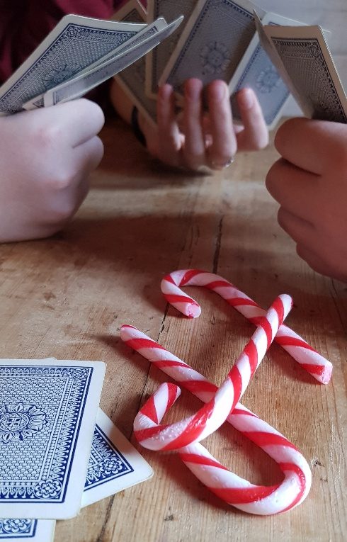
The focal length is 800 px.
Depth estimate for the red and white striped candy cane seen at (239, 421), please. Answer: 14.9 in.
